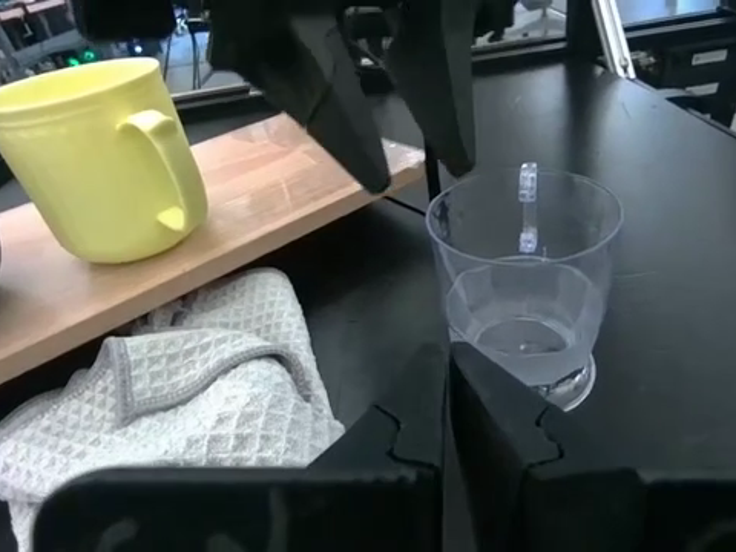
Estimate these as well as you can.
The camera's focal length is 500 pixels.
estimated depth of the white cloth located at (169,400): 223 mm
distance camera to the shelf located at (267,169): 376 mm
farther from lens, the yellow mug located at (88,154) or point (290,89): The yellow mug located at (88,154)
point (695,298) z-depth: 252 mm
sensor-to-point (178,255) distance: 291 mm
